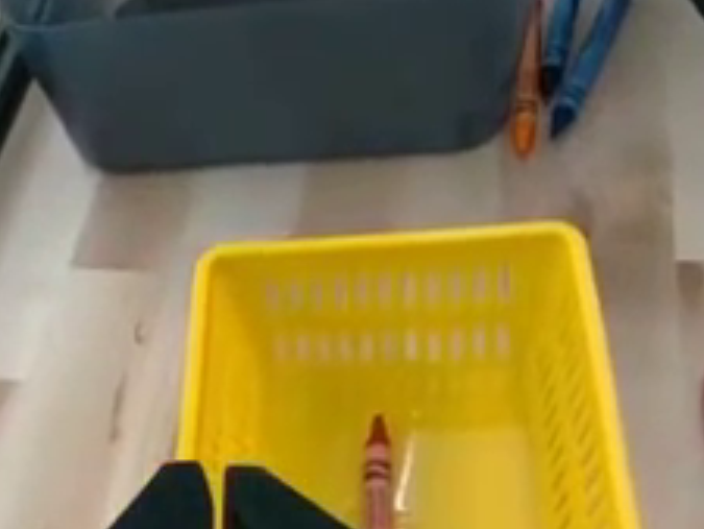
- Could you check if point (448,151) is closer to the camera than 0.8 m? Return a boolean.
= true
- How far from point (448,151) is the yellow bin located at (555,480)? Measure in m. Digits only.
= 0.153
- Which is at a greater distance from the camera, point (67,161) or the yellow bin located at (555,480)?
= point (67,161)
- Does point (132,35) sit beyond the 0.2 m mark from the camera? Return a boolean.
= true
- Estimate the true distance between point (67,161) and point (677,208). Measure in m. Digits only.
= 0.239
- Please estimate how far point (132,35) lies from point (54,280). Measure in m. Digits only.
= 0.100
